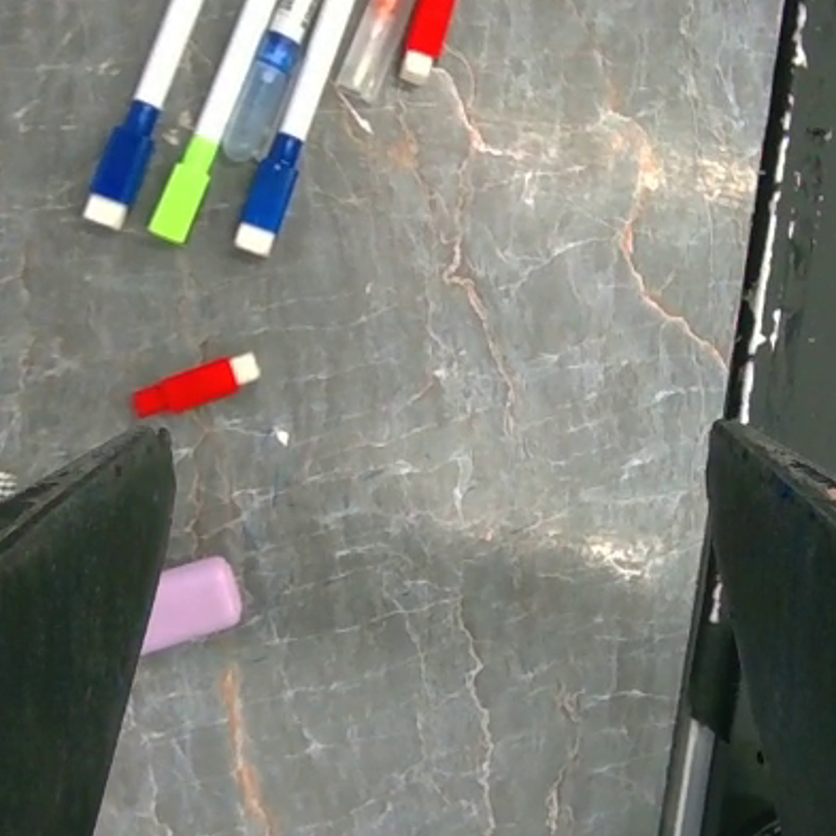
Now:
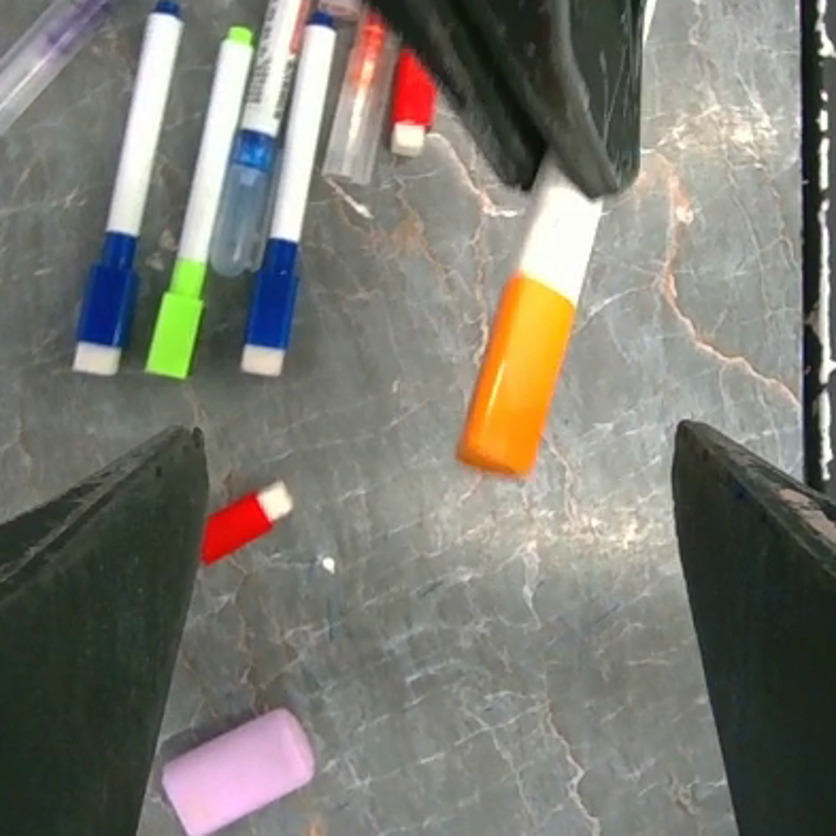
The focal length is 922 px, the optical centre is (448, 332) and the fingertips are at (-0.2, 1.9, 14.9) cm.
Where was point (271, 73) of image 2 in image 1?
out of view
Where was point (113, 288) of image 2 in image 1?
[130, 151]
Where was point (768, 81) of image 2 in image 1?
[744, 78]
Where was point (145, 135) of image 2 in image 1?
[182, 20]
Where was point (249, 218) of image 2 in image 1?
[264, 111]
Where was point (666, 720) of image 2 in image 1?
[564, 631]
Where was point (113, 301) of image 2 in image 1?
[128, 163]
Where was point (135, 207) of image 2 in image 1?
[162, 83]
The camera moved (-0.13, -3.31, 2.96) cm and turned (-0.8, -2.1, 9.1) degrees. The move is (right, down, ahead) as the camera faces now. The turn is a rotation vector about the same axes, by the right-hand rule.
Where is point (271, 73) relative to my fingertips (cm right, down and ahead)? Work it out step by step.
In image 1: out of view, so can't triangulate
Depth ≈ 27.4 cm
Right of the camera = (x − centre x) × depth ÷ focal length = (271 − 448) × 27.4 ÷ 922 = -5.3 cm
Down from the camera = (y − centre y) × depth ÷ focal length = (73 − 332) × 27.4 ÷ 922 = -7.7 cm
From the fingertips = (right, down, depth) − fingertips = (-5.3, -7.7, 27.4) − (-0.2, 1.9, 14.9) = (-5.1, -9.6, 12.5) cm
Between the fingers? no
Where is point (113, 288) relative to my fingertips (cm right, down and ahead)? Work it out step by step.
In image 1: (130, 151)
Lens distortion: small
With the camera's turn undone = (130, 151) rotated by (0.8, 2.1, -9.1) degrees = (141, 189)
Shift in y = 189 − 288 = -99 px
Pixels from centre = 189 − 332 = -143 px
Depth = (focal length × move down − pixels from centre × move ahead) ÷ shift = (922 × (-3.31) − (-143) × 2.96) ÷ (-99) = (-3051.82 − (-423.28)) ÷ (-99) = -2628.54 ÷ (-99) = 26.6 cm
Right of the camera = (x − centre x) × depth ÷ focal length = (113 − 448) × 26.6 ÷ 922 = -9.7 cm
Down from the camera = (y − centre y) × depth ÷ focal length = (288 − 332) × 26.6 ÷ 922 = -1.3 cm
From the fingertips = (right, down, depth) − fingertips = (-9.7, -1.3, 26.6) − (-0.2, 1.9, 14.9) = (-9.5, -3.2, 11.7) cm
Between the fingers? no
